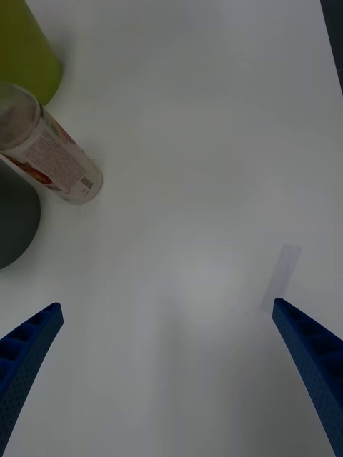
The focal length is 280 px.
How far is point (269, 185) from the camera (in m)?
0.342
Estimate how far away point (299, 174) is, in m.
0.337
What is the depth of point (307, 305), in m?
0.297
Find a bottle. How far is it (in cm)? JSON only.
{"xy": [28, 136], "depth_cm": 27.1}
